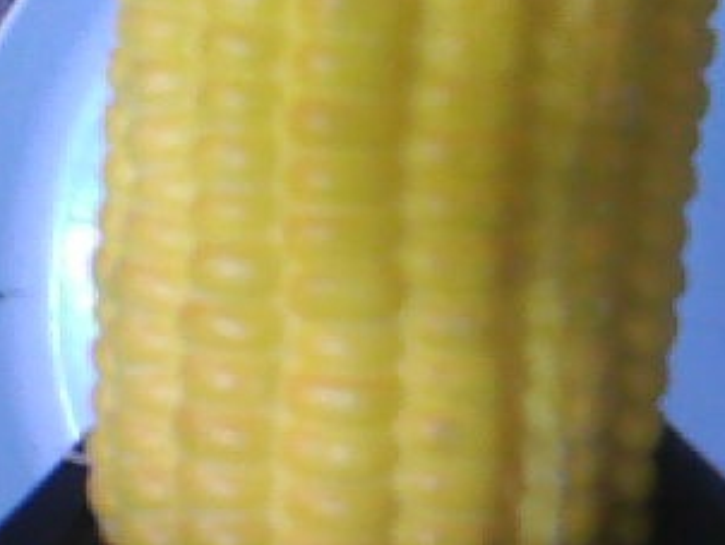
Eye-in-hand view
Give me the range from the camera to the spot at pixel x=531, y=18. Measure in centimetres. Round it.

8 centimetres

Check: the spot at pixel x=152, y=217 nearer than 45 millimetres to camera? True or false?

False

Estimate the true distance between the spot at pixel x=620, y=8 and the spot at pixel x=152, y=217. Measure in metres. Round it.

0.03 metres

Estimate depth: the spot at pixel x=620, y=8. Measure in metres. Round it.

0.08 metres

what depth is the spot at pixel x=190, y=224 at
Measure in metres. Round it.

0.08 metres

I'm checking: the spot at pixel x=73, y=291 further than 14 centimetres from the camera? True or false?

True

